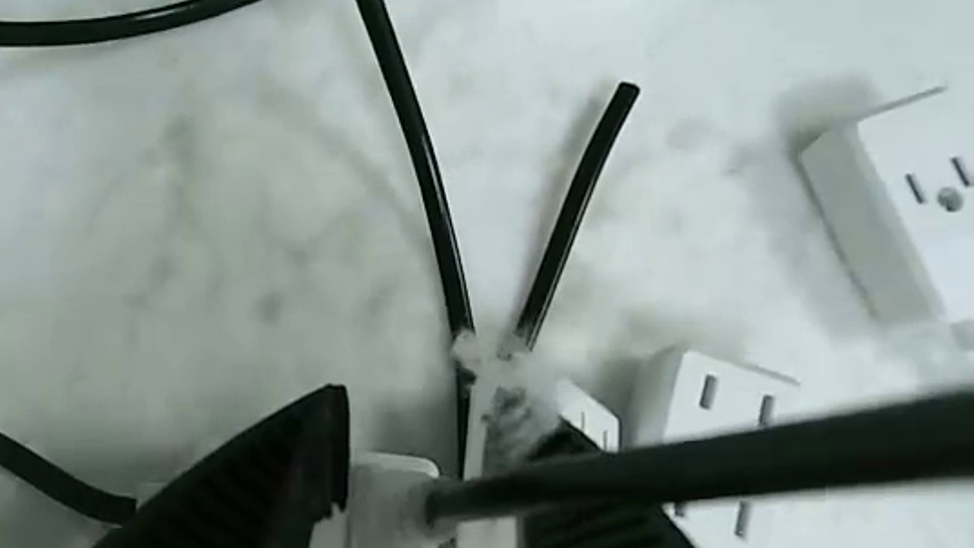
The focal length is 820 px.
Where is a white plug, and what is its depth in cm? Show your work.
Location: (891, 173)
Opposite edges: (886, 106), (886, 322)
Size in the image = 322 - 106 = 216 px
Actual size ~ 4.8 cm
Distance = focal length * actual size / size in the image = 820 * 4.8 / 216 = 18.2 cm
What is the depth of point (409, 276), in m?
0.188
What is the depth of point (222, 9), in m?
0.196
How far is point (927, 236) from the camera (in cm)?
17.6
